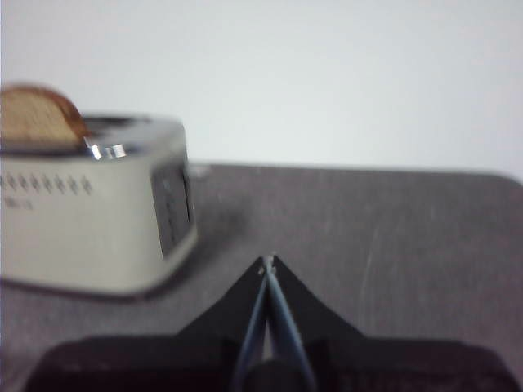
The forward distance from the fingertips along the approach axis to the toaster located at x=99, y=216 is 21.7 cm.
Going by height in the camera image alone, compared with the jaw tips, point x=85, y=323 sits lower.
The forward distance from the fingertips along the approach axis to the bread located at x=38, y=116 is 25.6 cm.
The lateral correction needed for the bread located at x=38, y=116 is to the left.
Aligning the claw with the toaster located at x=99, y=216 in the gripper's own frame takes 16.1 cm to the left and 7.4 cm down.
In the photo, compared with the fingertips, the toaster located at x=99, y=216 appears higher.
